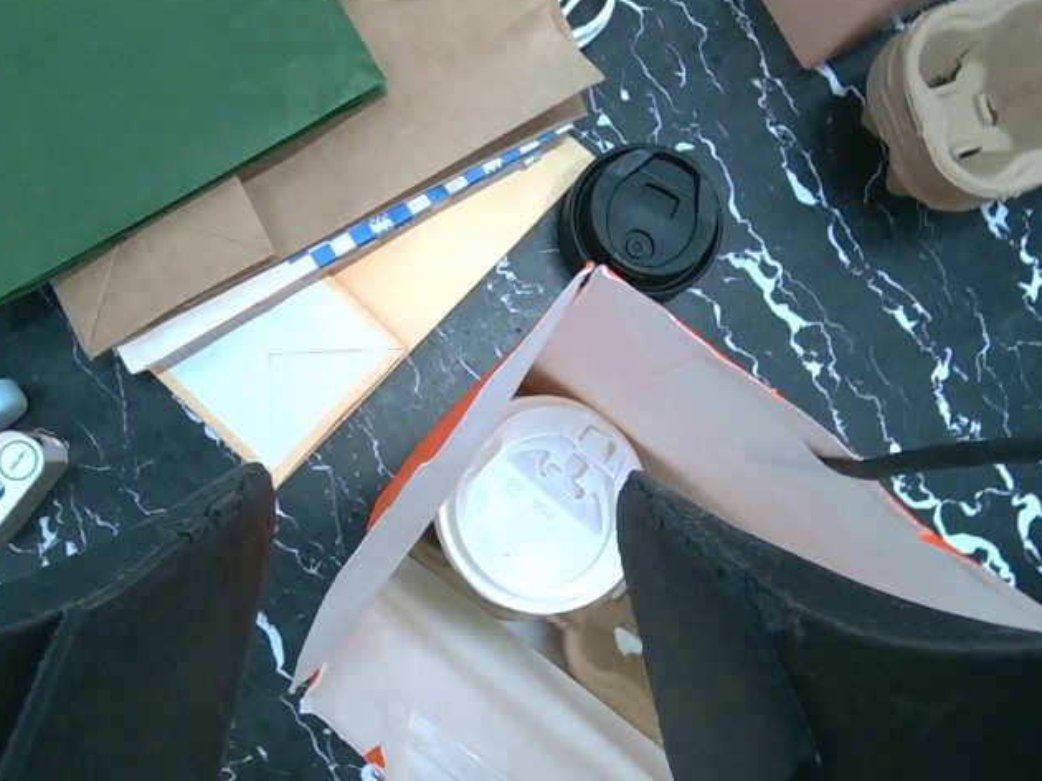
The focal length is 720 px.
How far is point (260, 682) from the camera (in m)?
0.396
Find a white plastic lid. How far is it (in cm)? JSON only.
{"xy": [527, 520], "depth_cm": 28.4}
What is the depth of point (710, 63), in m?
0.436
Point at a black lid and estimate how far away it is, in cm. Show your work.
Position in the image: (639, 220)
Edges: (569, 191), (717, 244)
Span in pixels = √((717 − 569)² + (244 − 191)²) = 157 px
Actual span ≈ 8.5 cm
Depth = focal length × actual span / span in pixels = 720 × 8.5 / 157 = 39.0 cm
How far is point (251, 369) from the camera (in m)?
0.400
